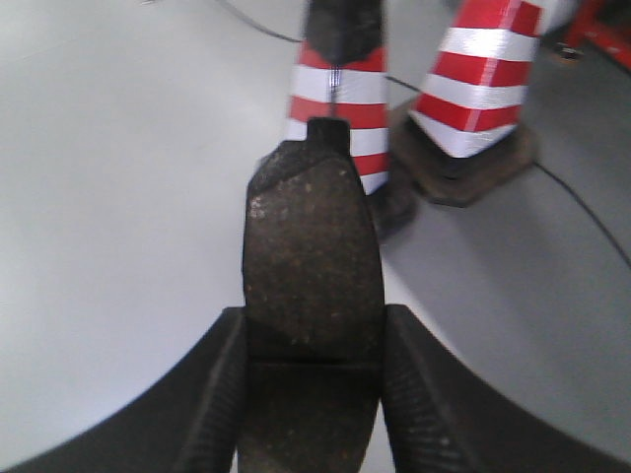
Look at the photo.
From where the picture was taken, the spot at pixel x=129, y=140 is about 140.4 cm away.
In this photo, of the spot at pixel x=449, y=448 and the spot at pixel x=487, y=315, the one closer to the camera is the spot at pixel x=449, y=448.
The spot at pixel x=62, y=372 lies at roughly 105.2 cm from the camera.
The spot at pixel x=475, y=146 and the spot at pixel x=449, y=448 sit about 124.2 cm from each other.
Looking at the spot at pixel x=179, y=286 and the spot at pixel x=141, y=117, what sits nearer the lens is the spot at pixel x=179, y=286.
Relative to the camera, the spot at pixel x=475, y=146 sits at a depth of 124.4 cm.
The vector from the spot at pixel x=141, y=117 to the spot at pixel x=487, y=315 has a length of 110.1 cm.
